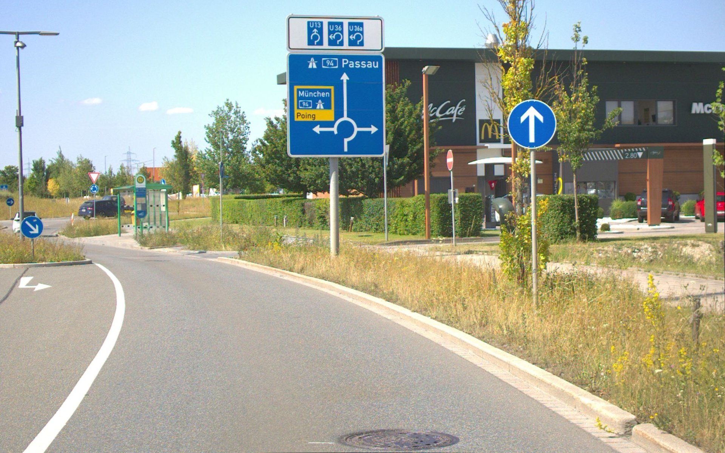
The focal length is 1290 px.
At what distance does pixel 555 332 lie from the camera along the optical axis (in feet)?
41.7

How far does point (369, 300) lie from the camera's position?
20641mm

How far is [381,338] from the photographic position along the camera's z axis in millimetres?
14765

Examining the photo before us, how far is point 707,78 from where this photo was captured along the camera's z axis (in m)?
76.5

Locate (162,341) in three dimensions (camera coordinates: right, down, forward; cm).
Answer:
(-225, 135, 1468)

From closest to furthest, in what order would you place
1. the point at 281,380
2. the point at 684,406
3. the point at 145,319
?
the point at 684,406 → the point at 281,380 → the point at 145,319

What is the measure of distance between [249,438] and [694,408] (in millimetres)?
2852

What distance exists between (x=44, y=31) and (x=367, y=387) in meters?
32.3

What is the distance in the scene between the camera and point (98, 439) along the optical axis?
28.0ft

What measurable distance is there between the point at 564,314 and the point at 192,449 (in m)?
5.77

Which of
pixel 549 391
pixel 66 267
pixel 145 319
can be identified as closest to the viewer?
pixel 549 391

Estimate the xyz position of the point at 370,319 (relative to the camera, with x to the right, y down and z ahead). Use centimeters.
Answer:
(14, 129, 1732)

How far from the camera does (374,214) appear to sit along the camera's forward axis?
2098 inches

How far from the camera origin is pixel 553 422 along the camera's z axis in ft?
29.6

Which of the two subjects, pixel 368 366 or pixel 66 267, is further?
pixel 66 267

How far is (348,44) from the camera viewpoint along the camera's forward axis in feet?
107

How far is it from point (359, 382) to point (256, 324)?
5615 mm

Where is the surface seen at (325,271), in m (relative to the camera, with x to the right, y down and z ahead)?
(-0.73, 1.02, 26.82)

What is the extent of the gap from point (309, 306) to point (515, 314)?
20.2 ft

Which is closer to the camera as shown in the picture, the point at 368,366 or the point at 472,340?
the point at 368,366

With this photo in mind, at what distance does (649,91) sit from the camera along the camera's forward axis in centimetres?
7538

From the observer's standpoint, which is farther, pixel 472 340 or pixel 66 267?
pixel 66 267

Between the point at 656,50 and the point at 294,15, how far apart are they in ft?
150
